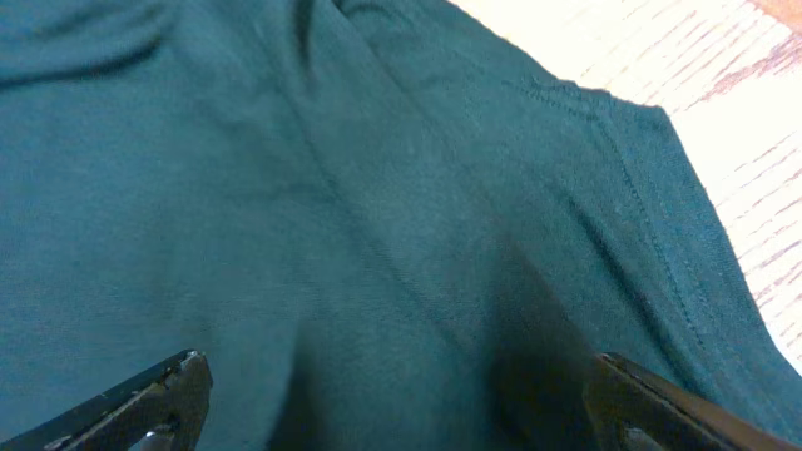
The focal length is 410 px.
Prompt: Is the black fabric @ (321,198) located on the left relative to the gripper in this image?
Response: yep

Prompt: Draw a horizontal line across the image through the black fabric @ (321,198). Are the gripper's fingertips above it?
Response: Nope.

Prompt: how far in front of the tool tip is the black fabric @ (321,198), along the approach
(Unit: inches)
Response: In the pointing direction, the distance still to close between the jaws and the black fabric @ (321,198) is 3.2 in.

